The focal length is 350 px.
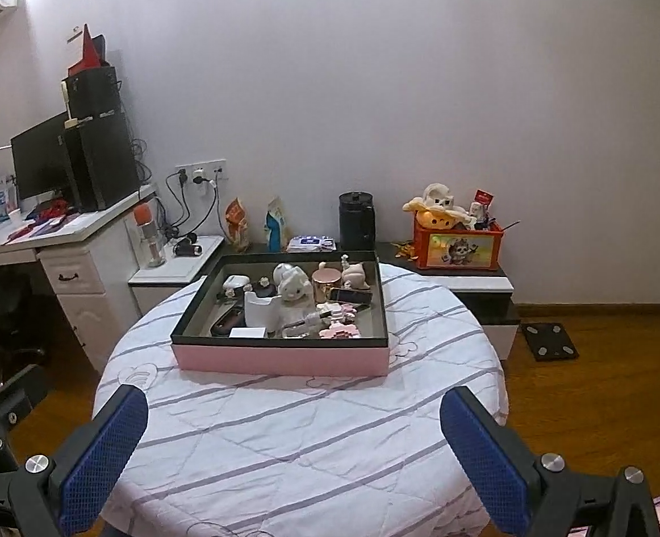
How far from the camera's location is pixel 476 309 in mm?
1191

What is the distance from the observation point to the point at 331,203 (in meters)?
1.43

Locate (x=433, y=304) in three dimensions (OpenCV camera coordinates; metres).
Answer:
(0.165, 0.056, 0.542)

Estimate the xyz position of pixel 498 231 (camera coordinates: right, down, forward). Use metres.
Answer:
(0.614, -0.138, 1.168)

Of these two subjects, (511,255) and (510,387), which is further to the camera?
(511,255)

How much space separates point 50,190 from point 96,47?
0.76 metres

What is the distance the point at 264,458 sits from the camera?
0.32m

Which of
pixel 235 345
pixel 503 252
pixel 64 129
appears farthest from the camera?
pixel 503 252

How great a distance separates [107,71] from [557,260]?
2163 mm

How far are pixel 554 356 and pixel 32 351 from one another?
8.643ft

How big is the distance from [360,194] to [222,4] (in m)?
0.96

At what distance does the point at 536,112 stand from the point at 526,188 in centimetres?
33.0

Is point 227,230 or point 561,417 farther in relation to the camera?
point 227,230

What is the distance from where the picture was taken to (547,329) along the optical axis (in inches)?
58.32

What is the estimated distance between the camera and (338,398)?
391mm

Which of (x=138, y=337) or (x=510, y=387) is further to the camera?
(x=510, y=387)

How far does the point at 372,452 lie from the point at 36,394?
1.001ft

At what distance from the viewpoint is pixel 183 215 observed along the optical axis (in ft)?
4.90

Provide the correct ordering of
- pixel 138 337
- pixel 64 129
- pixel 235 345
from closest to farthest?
pixel 235 345, pixel 138 337, pixel 64 129

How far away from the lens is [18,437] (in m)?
0.95

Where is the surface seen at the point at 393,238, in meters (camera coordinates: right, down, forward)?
(0.273, -0.130, 1.477)

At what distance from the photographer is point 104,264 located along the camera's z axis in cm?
109.3

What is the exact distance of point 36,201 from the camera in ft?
4.66
